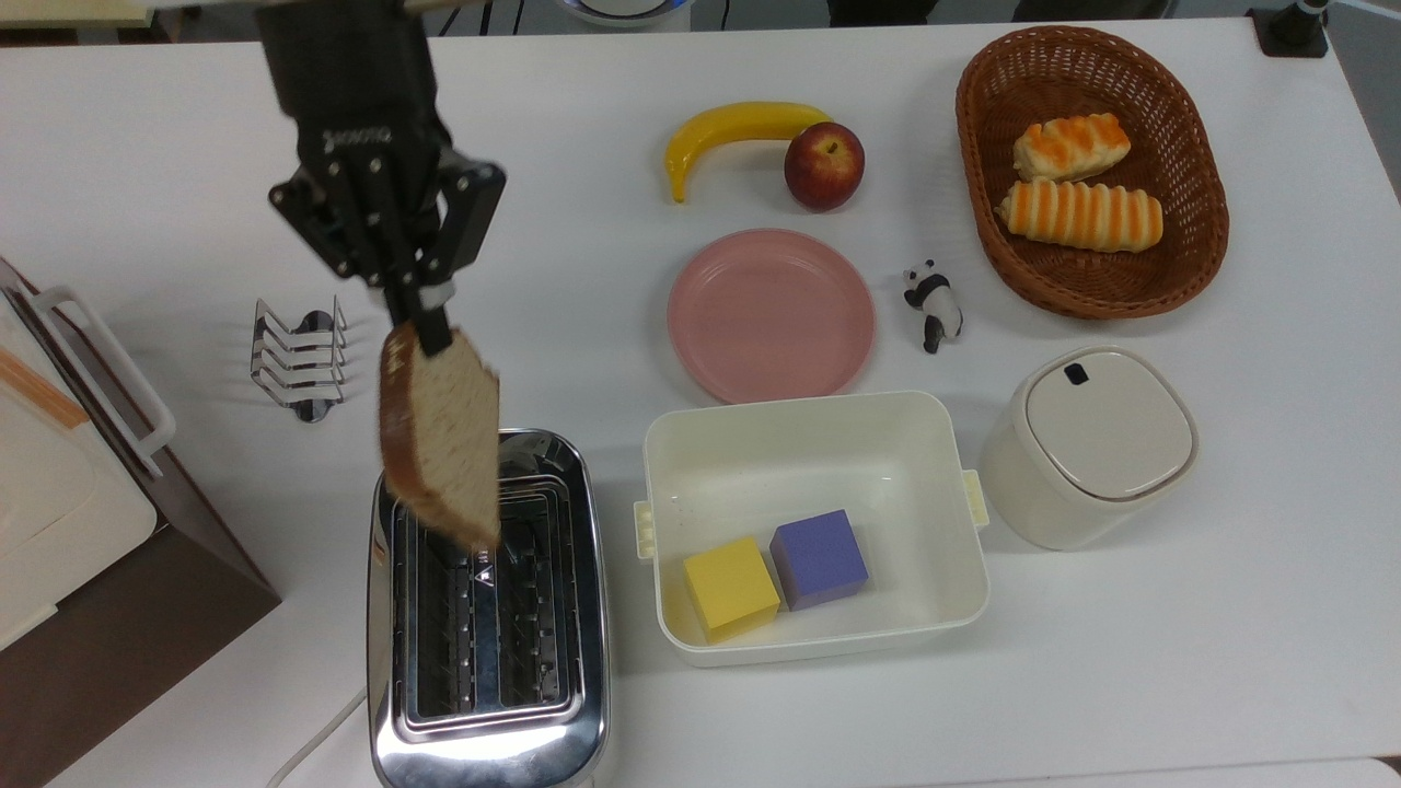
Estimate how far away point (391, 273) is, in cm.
50.6
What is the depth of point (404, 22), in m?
0.45
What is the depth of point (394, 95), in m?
0.45
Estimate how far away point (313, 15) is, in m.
0.42
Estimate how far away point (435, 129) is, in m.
0.47
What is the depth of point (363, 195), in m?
0.48
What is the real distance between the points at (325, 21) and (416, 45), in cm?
4.2
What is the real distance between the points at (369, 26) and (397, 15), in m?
0.03
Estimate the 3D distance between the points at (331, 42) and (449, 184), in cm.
7.9
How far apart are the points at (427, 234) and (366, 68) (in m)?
0.09
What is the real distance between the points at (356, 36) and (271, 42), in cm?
4.0
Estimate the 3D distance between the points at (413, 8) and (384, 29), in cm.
2.3
